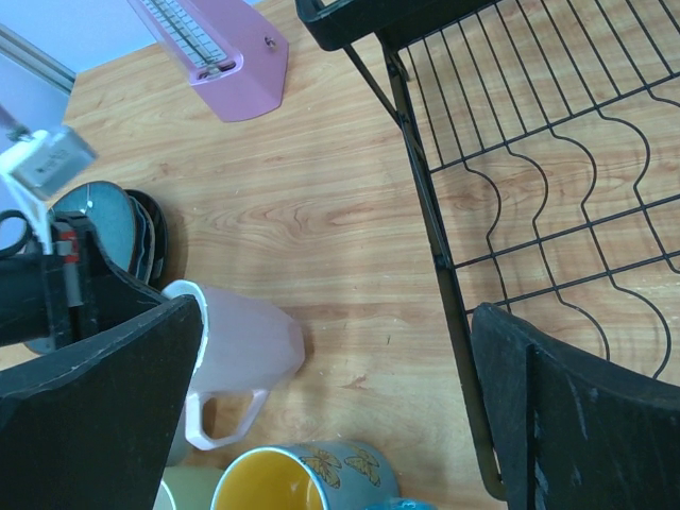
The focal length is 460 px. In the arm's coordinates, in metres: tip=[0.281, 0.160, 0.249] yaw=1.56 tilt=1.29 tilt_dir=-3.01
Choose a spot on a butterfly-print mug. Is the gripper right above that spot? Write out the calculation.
Butterfly-print mug: pixel (321, 475)
Where the gripper would land: (484, 379)
Offset right in the image ≈ -0.077 m
Offset up in the image ≈ -0.061 m
Image right, in the arm's axes = (cos(yaw), sin(yaw)) = (cos(1.56), sin(1.56)) = (0.011, 1.000)
Image up, in the arm's axes = (-sin(yaw), cos(yaw)) = (-1.000, 0.011)
Move = offset right × image right + offset up × image up = -0.077 × (0.011, 1.000) + (-0.061) × (-1.000, 0.011) = (0.060, -0.078) m
New position = tip + move = (0.281, 0.160) + (0.060, -0.078) = (0.341, 0.082) m
Length of the move = √(0.060² + (-0.078)²) = 0.098 m
Lined up (within 0.02 m)? 0.098 ≥ 0.02, so no
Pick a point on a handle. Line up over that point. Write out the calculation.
Handle: pixel (205, 443)
Where the gripper would land: (484, 379)
Offset right in the image ≈ -0.179 m
Offset up in the image ≈ -0.046 m
Image right, in the arm's axes = (cos(yaw), sin(yaw)) = (cos(1.56), sin(1.56)) = (0.011, 1.000)
Image up, in the arm's axes = (-sin(yaw), cos(yaw)) = (-1.000, 0.011)
Move = offset right × image right + offset up × image up = -0.179 × (0.011, 1.000) + (-0.046) × (-1.000, 0.011) = (0.044, -0.180) m
New position = tip + move = (0.281, 0.160) + (0.044, -0.180) = (0.325, -0.020) m
Length of the move = √(0.044² + (-0.180)²) = 0.185 m
Lined up to begin with (within 0.02 m)? 0.185 ≥ 0.02, so no
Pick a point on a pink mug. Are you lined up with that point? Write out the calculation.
Pink mug: pixel (252, 340)
Where the gripper would land: (484, 379)
Offset right in the image ≈ -0.150 m
Offset up in the image ≈ 0.026 m
Image right, in the arm's axes = (cos(yaw), sin(yaw)) = (cos(1.56), sin(1.56)) = (0.011, 1.000)
Image up, in the arm's axes = (-sin(yaw), cos(yaw)) = (-1.000, 0.011)
Move = offset right × image right + offset up × image up = -0.150 × (0.011, 1.000) + 0.026 × (-1.000, 0.011) = (-0.028, -0.150) m
New position = tip + move = (0.281, 0.160) + (-0.028, -0.150) = (0.253, 0.010) m
Length of the move = √((-0.028)² + (-0.150)²) = 0.153 m
Lined up (within 0.02 m)? 0.153 ≥ 0.02, so no
